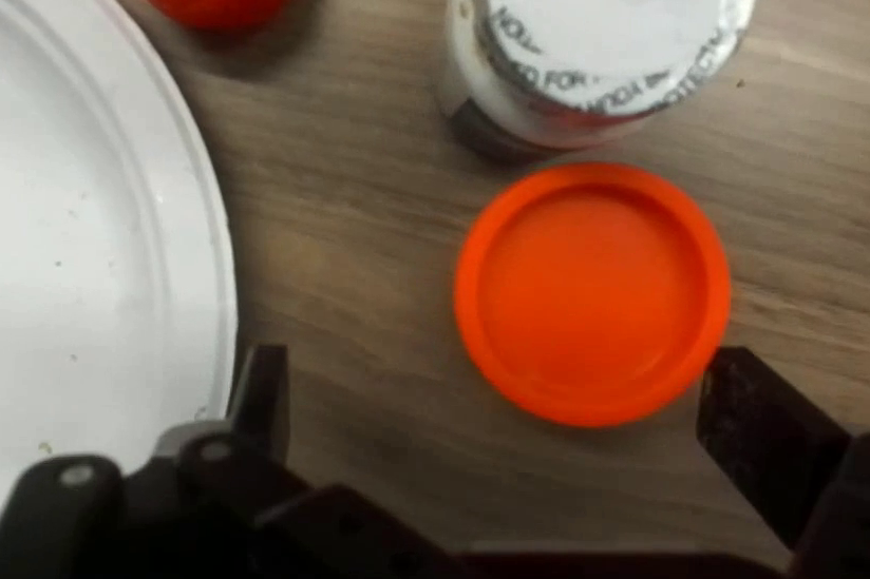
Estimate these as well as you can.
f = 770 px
From the middle of the image, which direction, left or right, should a sideways sweep go so that it reaches the border having never met the lid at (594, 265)? Return JSON.
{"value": "left"}
If the camera panned left, would the lid's distance from the centre of the view grow? Return JSON.
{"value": "yes"}
